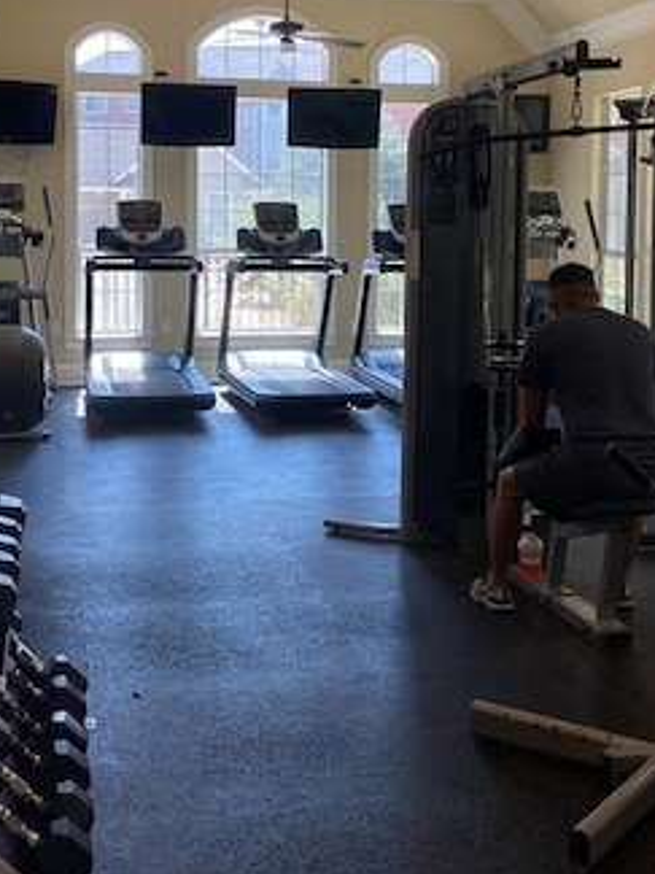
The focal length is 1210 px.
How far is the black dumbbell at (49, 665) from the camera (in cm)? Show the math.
Edges: (8, 650), (89, 687)
True size ≈ 22.9 cm
Size in pixels = √((89 − 8)² + (687 − 650)²) = 89 px
Distance from the camera = focal length × true size ÷ size in pixels = 1210 × 22.9 ÷ 89 = 311.3 cm
